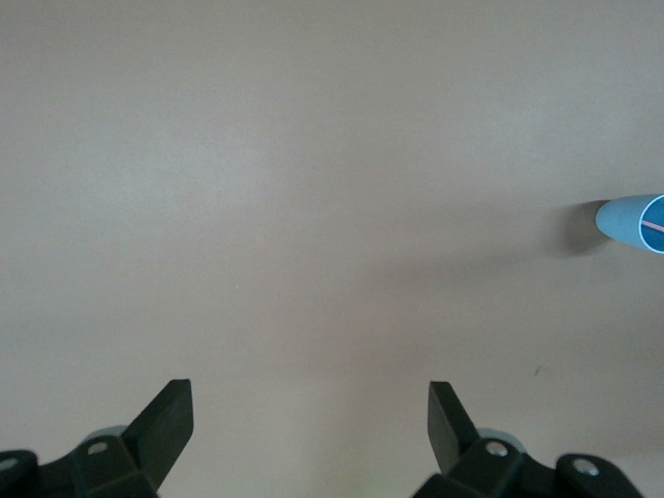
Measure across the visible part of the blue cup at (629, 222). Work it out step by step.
Real size ≈ 6.7 cm
Edge pixels: (629, 196), (629, 244)
Apparent size = 244 - 196 = 48 px
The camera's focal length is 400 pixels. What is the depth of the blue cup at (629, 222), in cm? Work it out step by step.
Depth = focal length × real size / apparent size = 400 × 6.7 / 48 = 55.8 cm
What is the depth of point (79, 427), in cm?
65.3
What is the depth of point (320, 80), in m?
0.569
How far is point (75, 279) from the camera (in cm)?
61.2
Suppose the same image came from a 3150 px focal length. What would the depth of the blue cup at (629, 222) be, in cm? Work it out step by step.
Depth = focal length × real size / apparent size = 3150 × 6.7 / 48 = 439.7 cm
